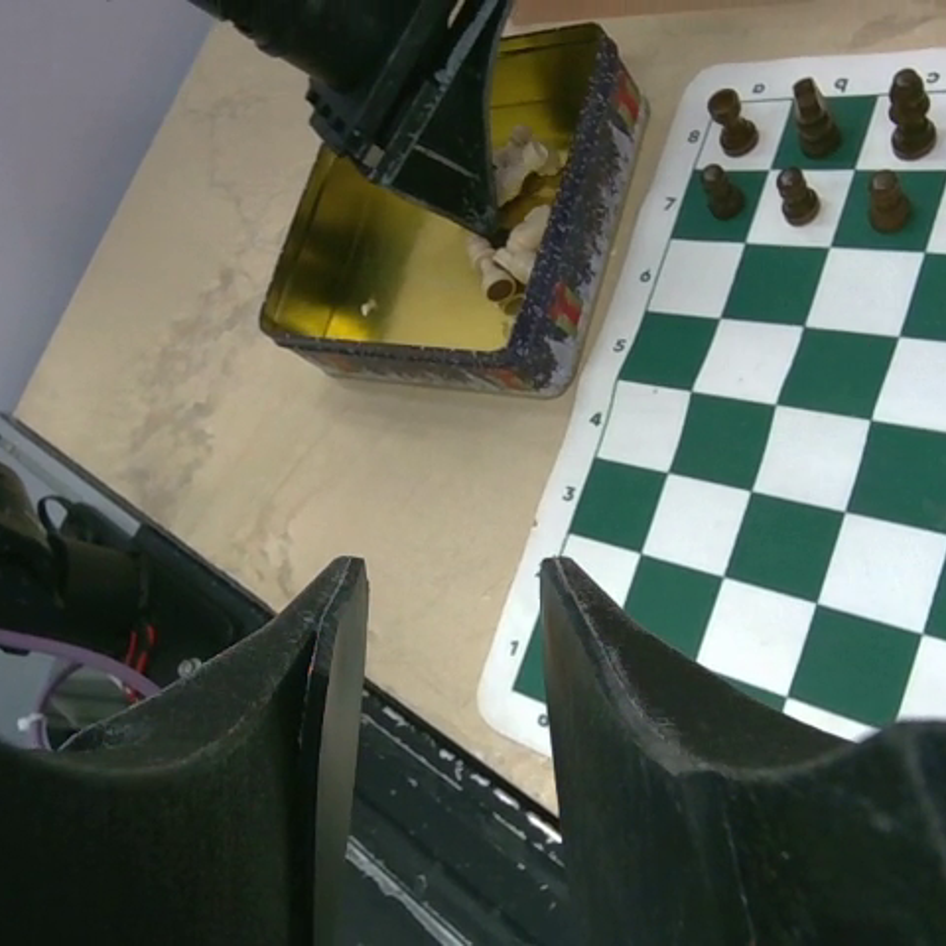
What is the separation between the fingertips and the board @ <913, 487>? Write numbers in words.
twenty-four centimetres
